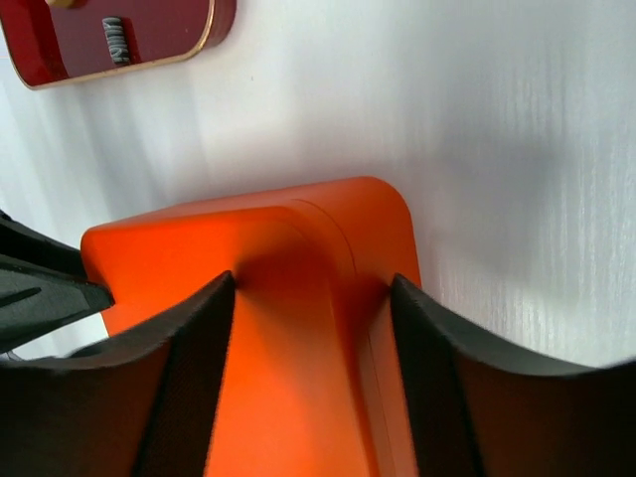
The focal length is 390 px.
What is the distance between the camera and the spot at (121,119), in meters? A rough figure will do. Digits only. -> 0.27
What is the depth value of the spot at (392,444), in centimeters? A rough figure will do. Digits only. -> 14
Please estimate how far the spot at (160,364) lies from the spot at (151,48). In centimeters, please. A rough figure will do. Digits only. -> 22
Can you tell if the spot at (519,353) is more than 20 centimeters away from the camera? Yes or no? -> No.
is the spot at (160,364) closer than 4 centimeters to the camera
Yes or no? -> No.
